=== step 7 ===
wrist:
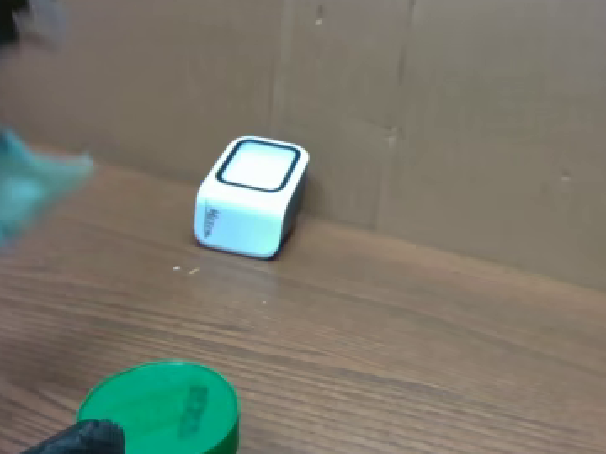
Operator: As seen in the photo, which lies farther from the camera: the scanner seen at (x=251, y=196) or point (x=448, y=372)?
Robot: the scanner seen at (x=251, y=196)
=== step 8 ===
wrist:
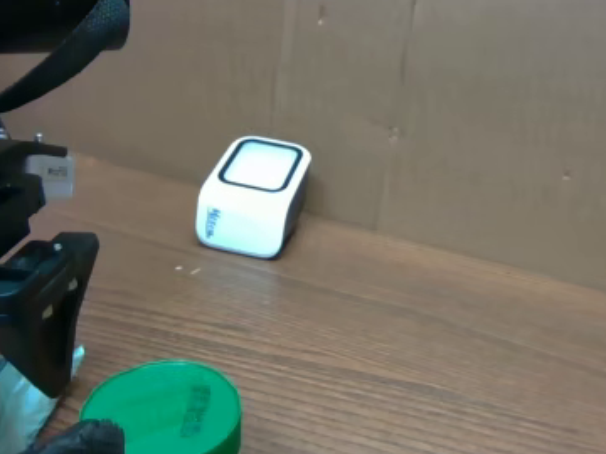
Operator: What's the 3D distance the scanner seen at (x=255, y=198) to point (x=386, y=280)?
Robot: about 15.2 cm
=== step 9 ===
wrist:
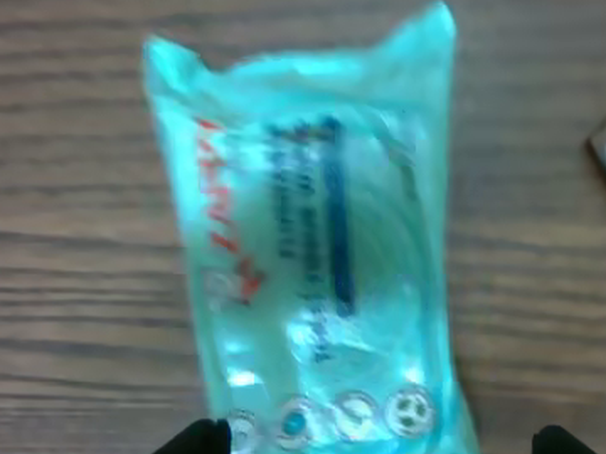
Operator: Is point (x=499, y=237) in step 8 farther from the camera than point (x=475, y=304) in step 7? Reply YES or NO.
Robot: YES
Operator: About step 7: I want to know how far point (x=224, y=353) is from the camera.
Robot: about 41.4 cm
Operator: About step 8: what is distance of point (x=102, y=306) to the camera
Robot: about 45.7 cm
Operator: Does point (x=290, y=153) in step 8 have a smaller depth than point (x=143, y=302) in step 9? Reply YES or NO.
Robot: NO
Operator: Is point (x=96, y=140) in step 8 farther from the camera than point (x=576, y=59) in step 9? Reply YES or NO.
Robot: YES
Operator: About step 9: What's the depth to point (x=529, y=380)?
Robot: about 15.4 cm
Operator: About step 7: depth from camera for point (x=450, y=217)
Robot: about 61.8 cm
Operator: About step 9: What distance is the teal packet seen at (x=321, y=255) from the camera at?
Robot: about 13.5 cm
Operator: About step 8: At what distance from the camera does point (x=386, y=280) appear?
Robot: about 54.4 cm
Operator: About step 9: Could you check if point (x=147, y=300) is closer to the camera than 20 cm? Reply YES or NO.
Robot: YES
